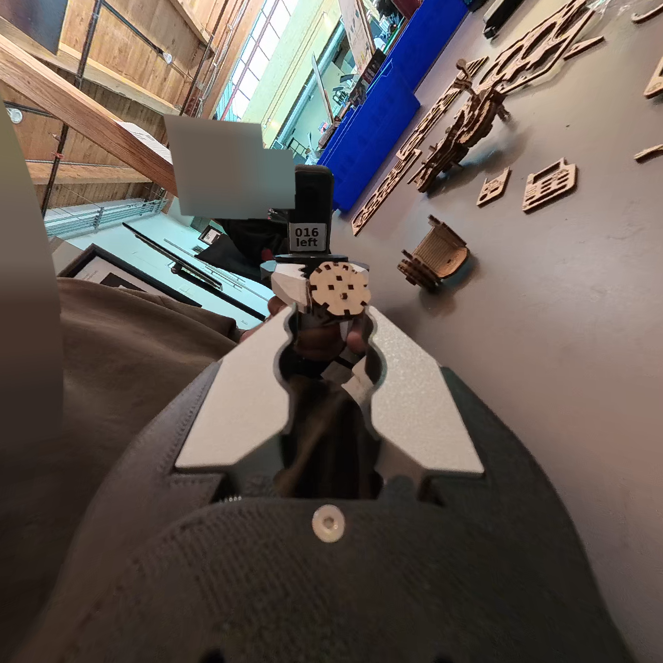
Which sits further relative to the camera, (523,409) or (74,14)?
(74,14)

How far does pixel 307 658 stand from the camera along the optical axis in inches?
1.44

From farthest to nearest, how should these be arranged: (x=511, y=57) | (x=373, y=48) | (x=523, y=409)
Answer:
(x=373, y=48) > (x=511, y=57) > (x=523, y=409)

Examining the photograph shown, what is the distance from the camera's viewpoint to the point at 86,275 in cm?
72.0

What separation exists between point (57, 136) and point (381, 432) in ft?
16.35

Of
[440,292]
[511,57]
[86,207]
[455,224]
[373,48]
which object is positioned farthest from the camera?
[86,207]

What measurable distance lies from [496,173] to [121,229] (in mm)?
5502

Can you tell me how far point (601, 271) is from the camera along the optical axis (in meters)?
0.13

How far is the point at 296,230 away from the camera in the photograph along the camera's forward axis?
285mm

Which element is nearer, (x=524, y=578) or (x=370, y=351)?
(x=524, y=578)

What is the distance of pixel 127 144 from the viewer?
5.487 ft

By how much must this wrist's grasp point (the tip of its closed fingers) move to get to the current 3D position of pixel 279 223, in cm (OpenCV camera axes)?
(-24.4, -48.7, 114.4)

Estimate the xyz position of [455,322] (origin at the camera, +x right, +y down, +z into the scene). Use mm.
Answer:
(85, -6, 192)

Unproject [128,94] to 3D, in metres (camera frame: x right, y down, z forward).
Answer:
(-2.558, -2.984, 3.501)

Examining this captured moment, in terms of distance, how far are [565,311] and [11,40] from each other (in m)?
3.60

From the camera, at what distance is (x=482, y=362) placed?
15.8cm

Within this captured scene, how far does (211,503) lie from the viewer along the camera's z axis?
5.6cm

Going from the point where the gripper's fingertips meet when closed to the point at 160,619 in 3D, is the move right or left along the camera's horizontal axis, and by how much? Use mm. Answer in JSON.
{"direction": "left", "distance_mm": 24}

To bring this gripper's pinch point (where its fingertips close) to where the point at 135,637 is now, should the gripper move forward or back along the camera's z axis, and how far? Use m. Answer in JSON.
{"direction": "back", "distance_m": 0.114}

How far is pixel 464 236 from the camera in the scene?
9.19 inches

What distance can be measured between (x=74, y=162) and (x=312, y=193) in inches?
203.30

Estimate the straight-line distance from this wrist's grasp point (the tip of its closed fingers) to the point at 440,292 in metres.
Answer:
0.11

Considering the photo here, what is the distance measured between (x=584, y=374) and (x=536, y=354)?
0.071 ft

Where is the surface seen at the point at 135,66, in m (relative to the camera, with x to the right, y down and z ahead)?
(-2.614, -3.535, 3.711)

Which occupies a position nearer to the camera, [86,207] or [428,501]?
[428,501]

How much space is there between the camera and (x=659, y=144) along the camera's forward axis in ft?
0.44

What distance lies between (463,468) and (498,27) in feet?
2.17
